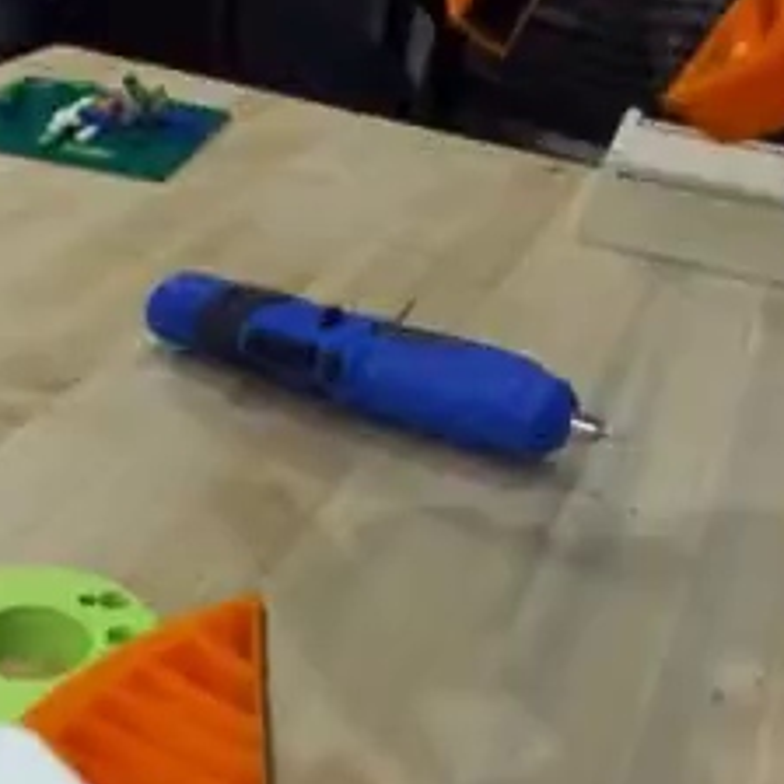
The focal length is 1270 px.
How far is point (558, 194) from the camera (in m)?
0.879
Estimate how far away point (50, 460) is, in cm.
53.3
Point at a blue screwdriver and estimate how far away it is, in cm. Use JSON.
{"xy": [365, 362], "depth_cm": 56.4}
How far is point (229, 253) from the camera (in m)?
0.737
